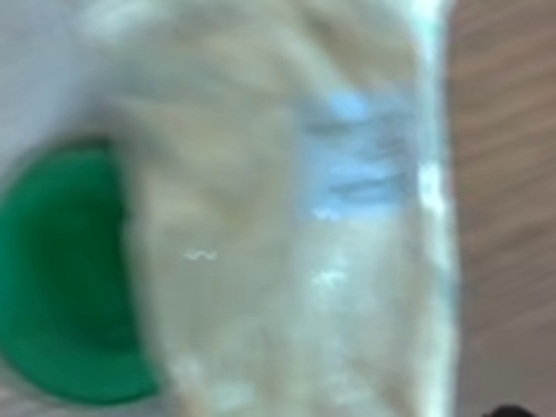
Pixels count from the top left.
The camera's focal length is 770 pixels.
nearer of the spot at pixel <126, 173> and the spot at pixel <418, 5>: The spot at pixel <126, 173>.
